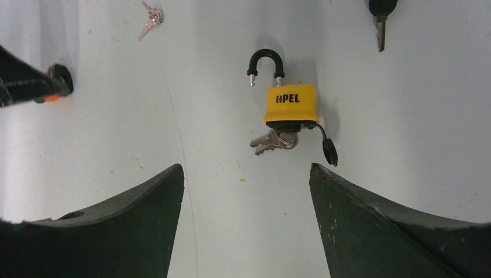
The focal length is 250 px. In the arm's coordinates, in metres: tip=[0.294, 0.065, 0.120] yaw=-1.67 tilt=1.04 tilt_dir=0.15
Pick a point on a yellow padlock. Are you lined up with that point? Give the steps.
Yellow padlock: at (290, 116)
Going straight down, the gripper lands at: (288, 167)
Error right in the picture ≈ 0.010 m
Error up in the picture ≈ 0.044 m
Picture right, in the arm's axes = (cos(yaw), sin(yaw)) = (cos(-1.67), sin(-1.67)) = (-0.099, -0.995)
Picture up, in the arm's axes = (-sin(yaw), cos(yaw)) = (0.995, -0.099)
Move = error right × picture right + error up × picture up = 0.010 × (-0.099, -0.995) + 0.044 × (0.995, -0.099) = (0.043, -0.014) m
New position = tip + move = (0.294, 0.065) + (0.043, -0.014) = (0.337, 0.051) m
Length of the move = √(0.043² + (-0.014)²) = 0.045 m
Lined up (within 0.02 m)? 0.045 ≥ 0.02, so no
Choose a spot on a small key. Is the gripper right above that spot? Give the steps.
Small key: at (379, 13)
Going straight down, the gripper lands at: (288, 167)
Error right in the picture ≈ 0.086 m
Error up in the picture ≈ 0.134 m
Picture right, in the arm's axes = (cos(yaw), sin(yaw)) = (cos(-1.67), sin(-1.67)) = (-0.099, -0.995)
Picture up, in the arm's axes = (-sin(yaw), cos(yaw)) = (0.995, -0.099)
Move = error right × picture right + error up × picture up = 0.086 × (-0.099, -0.995) + 0.134 × (0.995, -0.099) = (0.125, -0.099) m
New position = tip + move = (0.294, 0.065) + (0.125, -0.099) = (0.419, -0.034) m
Length of the move = √(0.125² + (-0.099)²) = 0.159 m
Lined up (within 0.02 m)? 0.159 ≥ 0.02, so no
